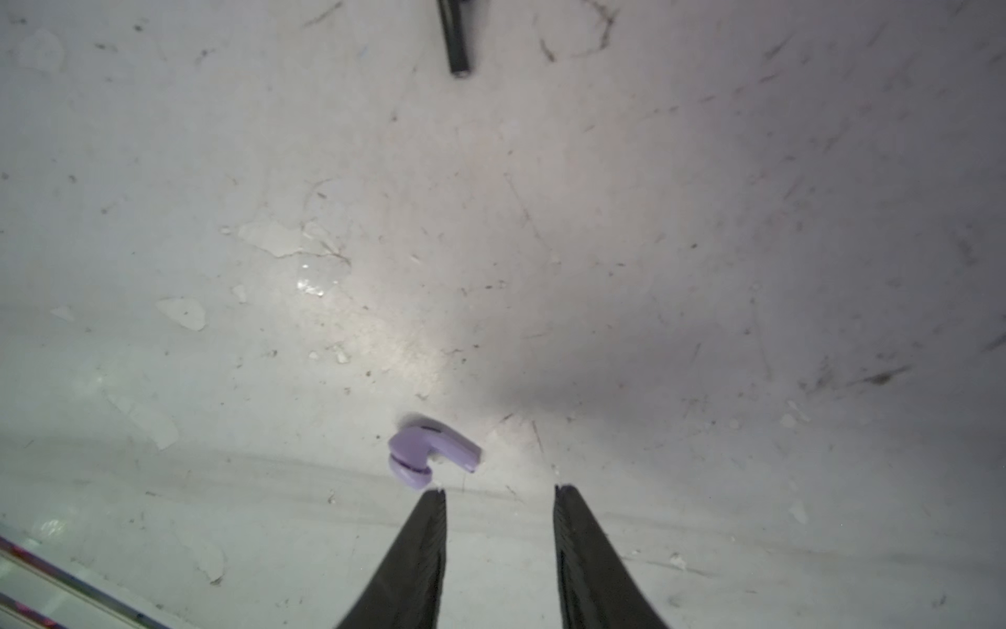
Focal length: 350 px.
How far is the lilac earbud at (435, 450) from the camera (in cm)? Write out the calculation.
Physical size ≈ 2.7 cm
Opposite edges: (409, 486), (452, 429)
Apparent size = √((452 - 409)² + (486 - 429)²) = 71 px
Distance = focal length × physical size / apparent size = 350 × 2.7 / 71 = 13.3 cm
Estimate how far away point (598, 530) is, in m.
0.076
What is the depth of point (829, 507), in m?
0.128
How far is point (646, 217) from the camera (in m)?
0.111
